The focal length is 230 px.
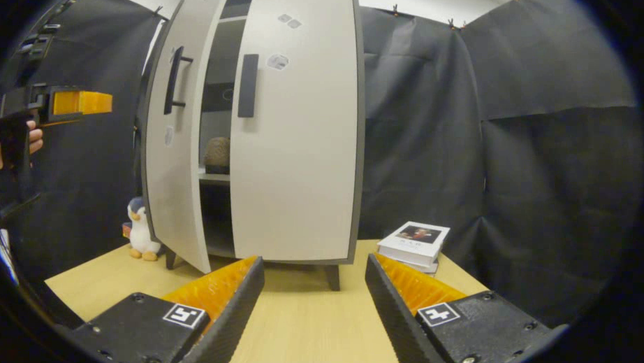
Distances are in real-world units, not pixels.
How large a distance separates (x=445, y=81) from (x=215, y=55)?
1069 mm

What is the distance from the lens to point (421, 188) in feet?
3.349

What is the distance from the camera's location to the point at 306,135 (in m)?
0.426

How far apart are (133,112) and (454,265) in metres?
1.521

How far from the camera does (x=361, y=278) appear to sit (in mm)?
546

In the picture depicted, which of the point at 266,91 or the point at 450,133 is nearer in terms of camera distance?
the point at 266,91

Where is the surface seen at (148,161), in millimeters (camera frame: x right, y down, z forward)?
(-401, -46, 403)

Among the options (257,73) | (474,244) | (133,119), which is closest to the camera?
(257,73)

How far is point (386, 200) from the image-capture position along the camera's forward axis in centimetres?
102.8

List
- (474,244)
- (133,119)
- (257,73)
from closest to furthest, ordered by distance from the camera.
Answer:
(257,73), (133,119), (474,244)

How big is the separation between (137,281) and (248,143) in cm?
50.8

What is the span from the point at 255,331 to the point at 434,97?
121.7cm

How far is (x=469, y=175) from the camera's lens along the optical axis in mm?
982

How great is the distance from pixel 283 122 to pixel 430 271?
576mm

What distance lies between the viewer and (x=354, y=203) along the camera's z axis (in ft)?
1.529

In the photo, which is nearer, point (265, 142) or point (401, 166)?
point (265, 142)

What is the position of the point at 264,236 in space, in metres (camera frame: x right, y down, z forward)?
(-0.118, 0.129, 0.441)

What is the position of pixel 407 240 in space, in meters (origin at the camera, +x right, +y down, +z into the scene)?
(0.276, 0.218, 0.661)

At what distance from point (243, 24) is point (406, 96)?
802 mm

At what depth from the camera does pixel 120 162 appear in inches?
28.65

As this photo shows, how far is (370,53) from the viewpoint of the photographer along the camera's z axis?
2.963 ft

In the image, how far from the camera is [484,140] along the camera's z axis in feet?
2.992
